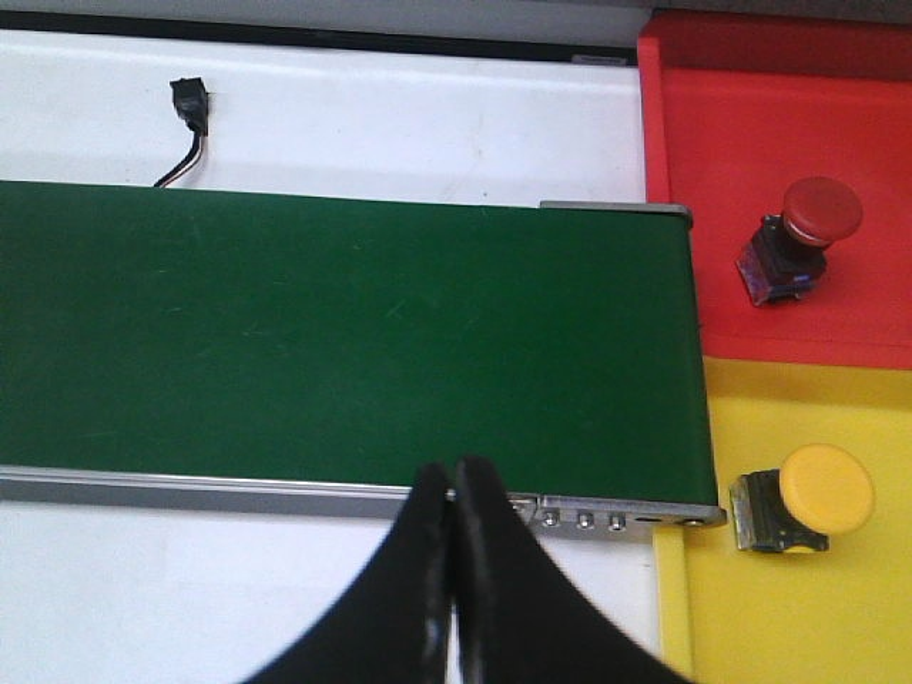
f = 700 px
The yellow button at 828,488 is located 237 mm from the end effector's fingertips.
The forward distance from the fingertips along the gripper's axis to the red button at 821,210 is 256 mm.
Lining up the fingers on the red button at 821,210 means moving them 181 mm right and 1 mm up.
